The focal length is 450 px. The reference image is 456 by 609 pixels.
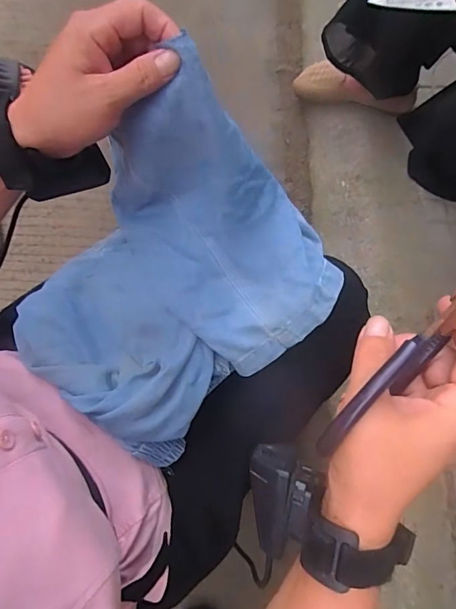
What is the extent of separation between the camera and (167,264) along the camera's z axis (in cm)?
42.0

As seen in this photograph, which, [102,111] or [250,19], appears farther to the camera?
[250,19]

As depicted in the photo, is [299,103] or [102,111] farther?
[299,103]

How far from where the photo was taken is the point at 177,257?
1.379ft

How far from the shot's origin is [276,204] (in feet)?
1.35

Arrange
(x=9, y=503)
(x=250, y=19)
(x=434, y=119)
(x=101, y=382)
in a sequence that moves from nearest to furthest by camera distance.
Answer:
(x=9, y=503) < (x=101, y=382) < (x=434, y=119) < (x=250, y=19)

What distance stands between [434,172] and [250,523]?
74.8cm

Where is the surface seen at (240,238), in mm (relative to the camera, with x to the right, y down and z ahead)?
(11, -60, 413)

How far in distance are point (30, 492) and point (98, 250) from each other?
0.25 meters

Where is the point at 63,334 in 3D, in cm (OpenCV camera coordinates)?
(-16.3, 3.0, 43.4)

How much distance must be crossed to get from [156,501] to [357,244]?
0.65 m

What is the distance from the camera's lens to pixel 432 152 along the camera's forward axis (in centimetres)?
89.7

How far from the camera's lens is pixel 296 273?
0.41 m

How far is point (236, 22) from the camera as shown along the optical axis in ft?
3.89

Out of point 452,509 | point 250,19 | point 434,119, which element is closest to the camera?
point 452,509

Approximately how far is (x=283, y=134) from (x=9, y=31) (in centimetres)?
70.9

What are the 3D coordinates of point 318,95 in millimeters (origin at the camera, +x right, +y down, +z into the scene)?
(192, -442, 971)

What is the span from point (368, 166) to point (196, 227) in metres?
0.63

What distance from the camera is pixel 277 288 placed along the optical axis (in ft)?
1.36

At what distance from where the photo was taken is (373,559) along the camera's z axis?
23.9 centimetres

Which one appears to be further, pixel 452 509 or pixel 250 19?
pixel 250 19

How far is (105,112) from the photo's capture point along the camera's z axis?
300 mm

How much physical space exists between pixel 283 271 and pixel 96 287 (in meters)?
0.18
